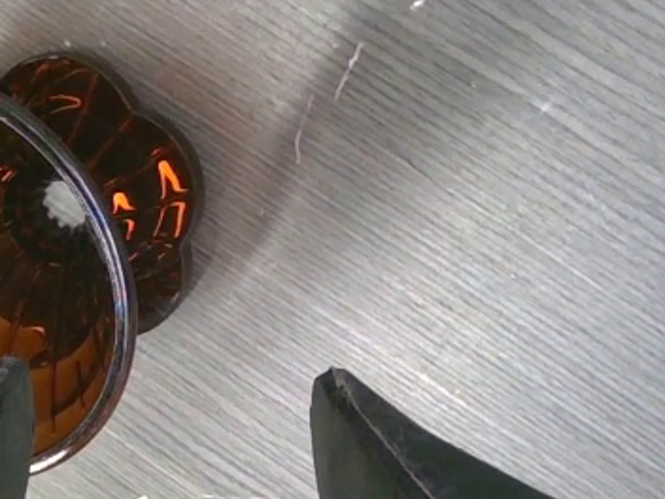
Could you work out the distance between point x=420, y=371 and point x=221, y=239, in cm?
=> 7.4 cm
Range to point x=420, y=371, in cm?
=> 26.2 cm
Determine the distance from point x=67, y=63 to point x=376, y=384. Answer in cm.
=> 13.8 cm
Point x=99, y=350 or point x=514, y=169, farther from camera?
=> point x=514, y=169
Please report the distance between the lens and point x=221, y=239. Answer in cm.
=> 25.7 cm
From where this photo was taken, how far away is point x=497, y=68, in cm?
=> 23.2 cm
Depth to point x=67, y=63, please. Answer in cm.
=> 23.2 cm
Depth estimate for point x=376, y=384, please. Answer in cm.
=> 26.5 cm
